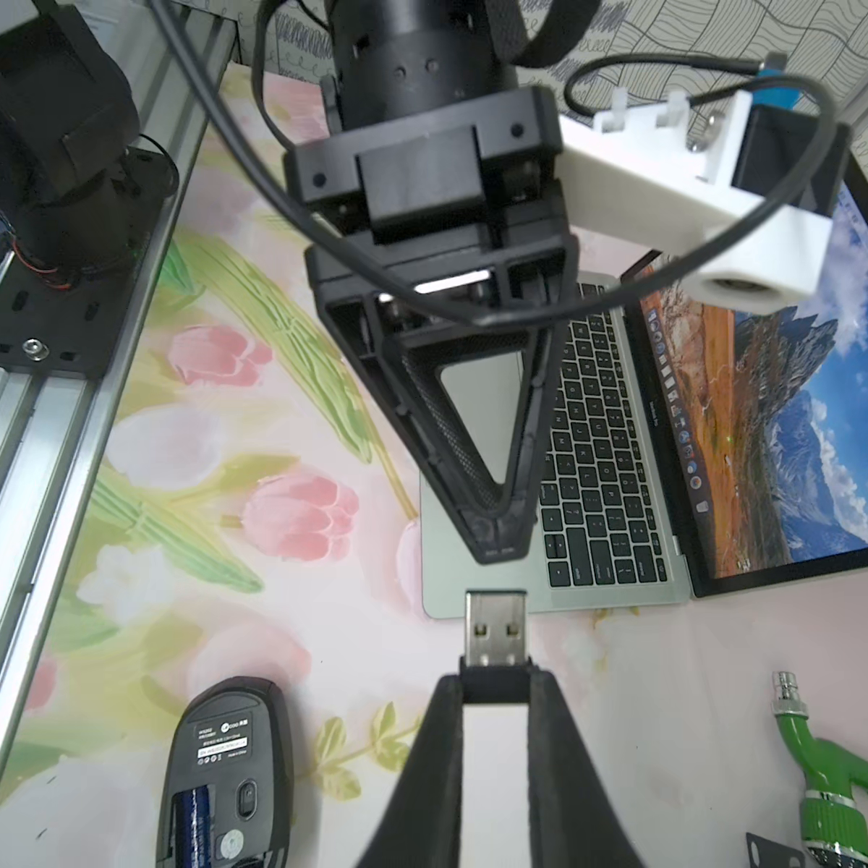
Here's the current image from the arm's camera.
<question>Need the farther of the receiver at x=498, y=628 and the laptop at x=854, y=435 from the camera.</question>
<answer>The laptop</answer>
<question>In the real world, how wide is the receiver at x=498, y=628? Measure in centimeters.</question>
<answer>Roughly 1.2 cm</answer>
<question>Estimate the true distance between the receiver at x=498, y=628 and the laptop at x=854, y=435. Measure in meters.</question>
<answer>Roughly 0.324 m</answer>
